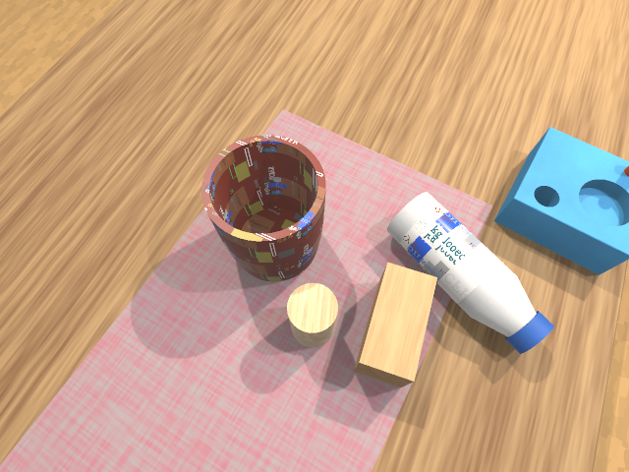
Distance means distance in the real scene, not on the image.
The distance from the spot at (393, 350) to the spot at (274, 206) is 0.156 m.
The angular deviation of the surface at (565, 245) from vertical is 0 degrees.
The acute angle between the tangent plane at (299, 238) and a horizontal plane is 90 degrees.
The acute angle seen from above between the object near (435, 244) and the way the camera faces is 38 degrees.
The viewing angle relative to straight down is 25 degrees.
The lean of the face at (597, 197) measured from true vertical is 90 degrees.
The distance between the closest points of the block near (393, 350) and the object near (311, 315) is 0.022 m.
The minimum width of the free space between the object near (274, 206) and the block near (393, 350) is 0.052 m.
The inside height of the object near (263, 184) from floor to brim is 0.084 m.
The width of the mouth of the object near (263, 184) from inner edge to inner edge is 0.069 m.
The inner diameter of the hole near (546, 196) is 0.019 m.
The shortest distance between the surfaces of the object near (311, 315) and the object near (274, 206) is 0.020 m.
